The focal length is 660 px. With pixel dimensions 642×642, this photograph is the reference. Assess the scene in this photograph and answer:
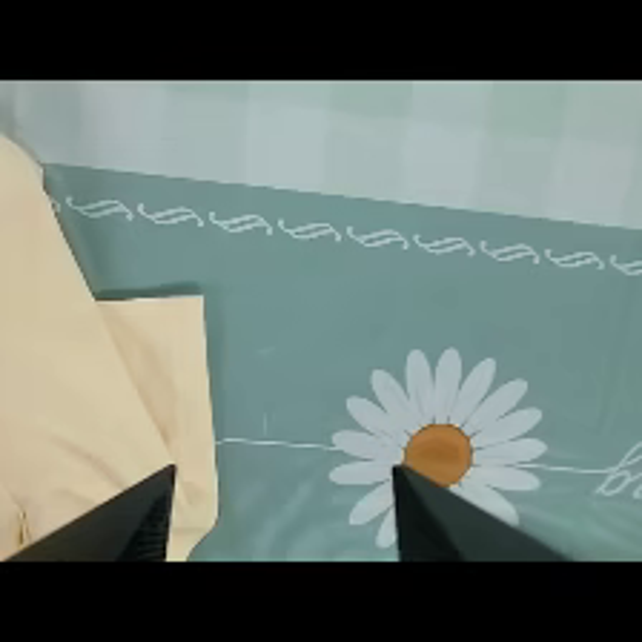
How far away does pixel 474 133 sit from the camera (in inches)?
13.17

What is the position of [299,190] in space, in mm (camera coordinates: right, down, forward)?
(11, -86, 336)

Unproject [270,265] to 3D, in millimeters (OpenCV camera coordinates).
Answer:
(-4, -49, 343)

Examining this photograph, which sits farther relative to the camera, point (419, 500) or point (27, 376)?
point (27, 376)

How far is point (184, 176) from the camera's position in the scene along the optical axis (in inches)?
13.04

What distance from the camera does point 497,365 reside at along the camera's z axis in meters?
0.36

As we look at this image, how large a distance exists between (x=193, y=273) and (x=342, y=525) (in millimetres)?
165

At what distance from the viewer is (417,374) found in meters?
0.36

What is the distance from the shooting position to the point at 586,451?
37.4 centimetres

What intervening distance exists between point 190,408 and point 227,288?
0.223 ft

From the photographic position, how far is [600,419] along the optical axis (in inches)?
14.60

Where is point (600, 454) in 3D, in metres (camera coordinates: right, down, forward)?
(0.183, 0.054, 0.375)

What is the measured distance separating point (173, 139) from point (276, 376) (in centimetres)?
13.3

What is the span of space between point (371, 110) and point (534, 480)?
223 millimetres

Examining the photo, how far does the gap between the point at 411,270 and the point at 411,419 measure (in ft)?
0.27

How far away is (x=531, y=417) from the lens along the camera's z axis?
14.47 inches

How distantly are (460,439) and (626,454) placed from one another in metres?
0.10

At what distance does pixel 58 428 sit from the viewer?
35.3cm

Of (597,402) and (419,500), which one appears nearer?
(419,500)

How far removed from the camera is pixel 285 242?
341 mm
